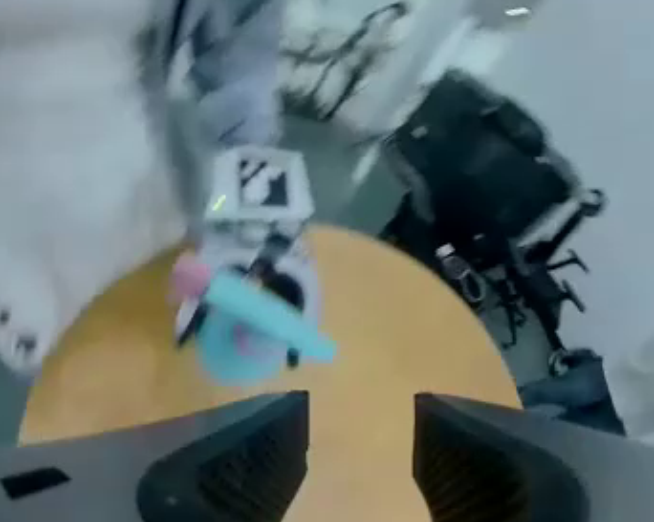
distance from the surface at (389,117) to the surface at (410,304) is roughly 246.2 centimetres
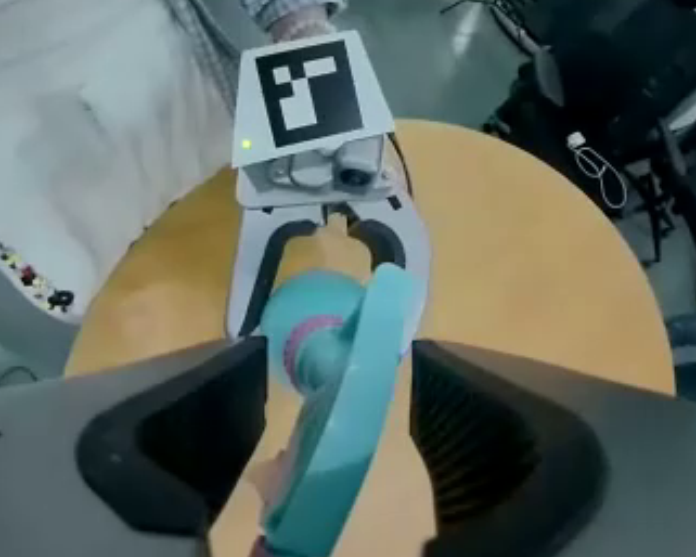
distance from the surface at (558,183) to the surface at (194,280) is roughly 63.5 centimetres
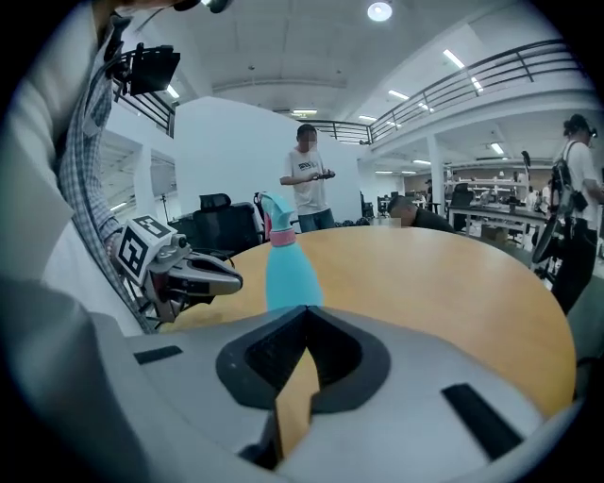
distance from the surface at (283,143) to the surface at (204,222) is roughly 216.5 centimetres
